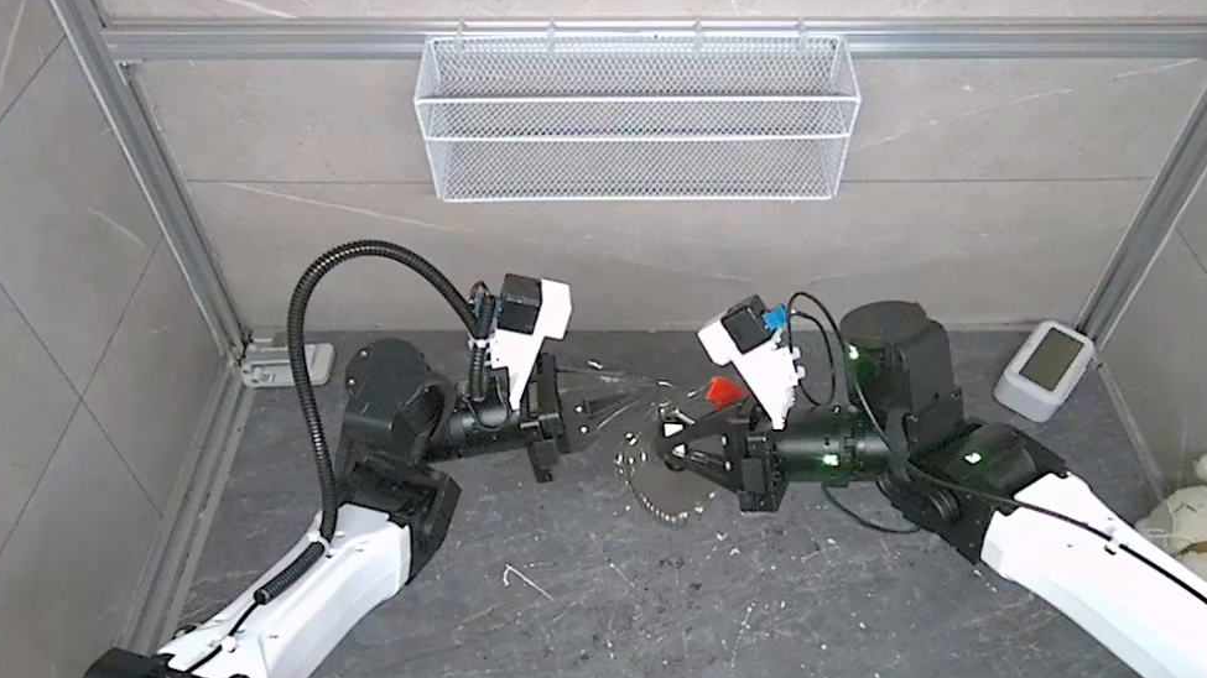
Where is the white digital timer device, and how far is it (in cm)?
(1036, 384), 112.4 cm
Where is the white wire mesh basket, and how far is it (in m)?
(493, 128), 0.963 m
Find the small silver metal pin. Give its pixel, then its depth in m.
(509, 568), 1.002 m
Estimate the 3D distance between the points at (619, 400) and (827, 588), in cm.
42.0
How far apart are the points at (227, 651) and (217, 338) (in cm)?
86.9
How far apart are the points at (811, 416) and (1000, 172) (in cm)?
60.8
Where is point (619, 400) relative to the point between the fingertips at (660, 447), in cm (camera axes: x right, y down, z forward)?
-3.3, -3.7, -2.5
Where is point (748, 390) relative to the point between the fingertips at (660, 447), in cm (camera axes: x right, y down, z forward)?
6.0, -4.4, -7.2
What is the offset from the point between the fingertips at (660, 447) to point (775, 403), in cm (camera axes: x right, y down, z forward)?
8.0, -3.4, -6.9
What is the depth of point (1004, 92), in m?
1.004
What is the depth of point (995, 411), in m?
1.158
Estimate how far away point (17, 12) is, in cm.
84.4
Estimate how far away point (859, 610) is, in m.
0.972
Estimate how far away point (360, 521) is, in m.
0.609
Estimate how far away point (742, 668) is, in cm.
93.1
